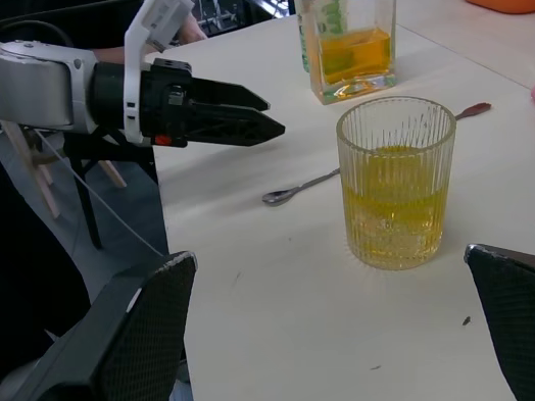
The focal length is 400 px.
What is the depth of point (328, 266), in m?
0.28
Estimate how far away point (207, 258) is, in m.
0.31
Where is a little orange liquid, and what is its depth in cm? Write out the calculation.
Pixel: (360, 52)
Edges: (321, 62), (390, 48)
Span in pixels = √((390 - 321)² + (62 - 48)²) = 70 px
True span ≈ 7.7 cm
Depth = focal length × true span / span in pixels = 400 × 7.7 / 70 = 44.0 cm
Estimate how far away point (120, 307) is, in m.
0.07
